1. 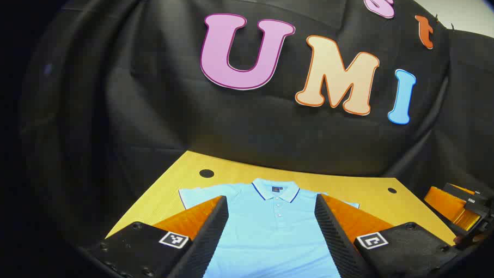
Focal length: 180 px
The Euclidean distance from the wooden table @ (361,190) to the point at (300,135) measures 379 mm.
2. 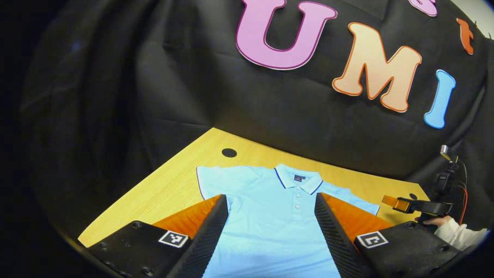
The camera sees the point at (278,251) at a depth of 286 mm.
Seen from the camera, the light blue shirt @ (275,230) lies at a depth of 338 mm.
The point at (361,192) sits 495 mm from the camera.
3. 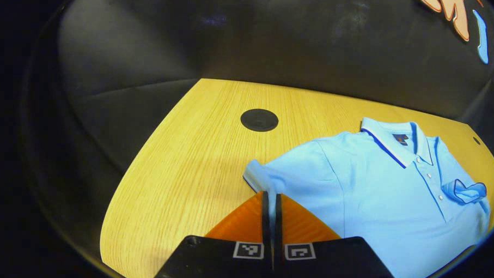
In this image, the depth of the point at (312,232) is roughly 84 mm.
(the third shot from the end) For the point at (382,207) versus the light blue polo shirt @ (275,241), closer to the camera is the light blue polo shirt @ (275,241).
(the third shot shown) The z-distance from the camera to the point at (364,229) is 131 mm.
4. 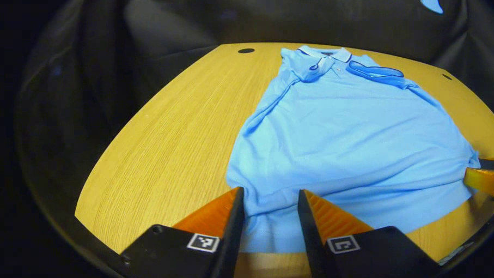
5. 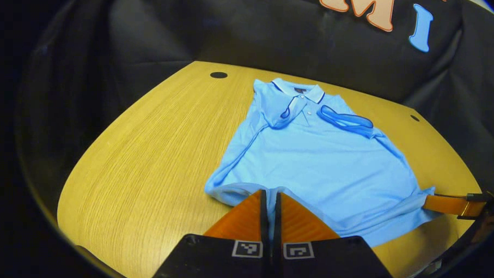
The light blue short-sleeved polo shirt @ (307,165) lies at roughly 251 mm from the camera.
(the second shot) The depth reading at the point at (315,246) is 297 mm.
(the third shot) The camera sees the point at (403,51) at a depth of 202 mm.
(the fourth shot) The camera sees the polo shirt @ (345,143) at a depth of 180 mm.
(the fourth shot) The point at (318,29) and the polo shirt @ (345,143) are 542 mm apart.
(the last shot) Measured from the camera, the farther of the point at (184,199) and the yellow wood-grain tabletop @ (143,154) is the yellow wood-grain tabletop @ (143,154).
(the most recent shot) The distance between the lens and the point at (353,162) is 260 mm.
